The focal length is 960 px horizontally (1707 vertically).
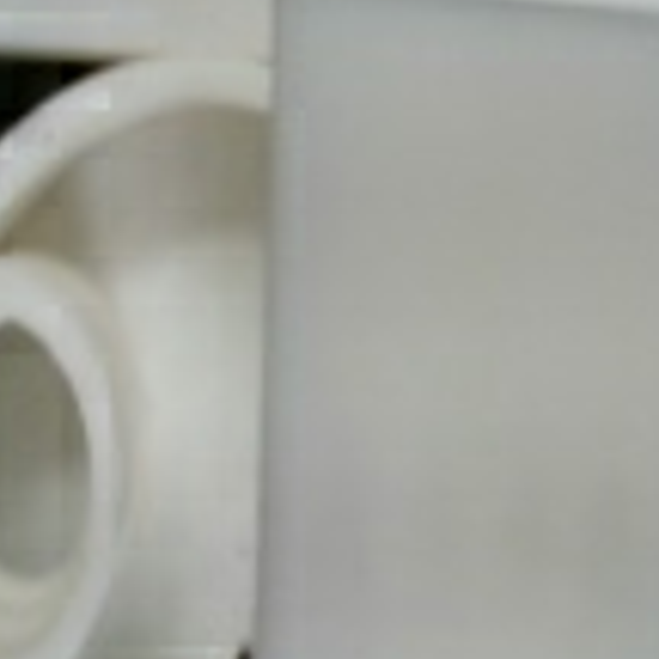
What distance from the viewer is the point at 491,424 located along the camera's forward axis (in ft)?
0.333

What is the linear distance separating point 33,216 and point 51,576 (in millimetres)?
31

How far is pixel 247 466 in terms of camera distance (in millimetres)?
154

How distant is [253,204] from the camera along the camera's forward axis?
0.493ft

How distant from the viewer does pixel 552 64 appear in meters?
0.100

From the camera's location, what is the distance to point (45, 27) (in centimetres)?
12.7

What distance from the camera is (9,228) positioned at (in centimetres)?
14.0

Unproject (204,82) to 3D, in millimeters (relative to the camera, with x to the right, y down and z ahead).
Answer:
(-17, -18, 129)

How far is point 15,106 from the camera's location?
15.6 centimetres

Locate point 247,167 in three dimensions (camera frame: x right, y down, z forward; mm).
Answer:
(-13, -14, 149)

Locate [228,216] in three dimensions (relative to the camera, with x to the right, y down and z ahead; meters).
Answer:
(-0.015, -0.010, 0.150)

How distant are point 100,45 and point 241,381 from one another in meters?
0.039

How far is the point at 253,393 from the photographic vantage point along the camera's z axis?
15.3 cm

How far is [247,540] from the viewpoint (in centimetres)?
15.5

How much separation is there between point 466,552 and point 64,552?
0.245ft

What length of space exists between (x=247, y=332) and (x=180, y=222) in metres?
0.014

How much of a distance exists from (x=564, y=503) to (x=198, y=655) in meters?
0.073
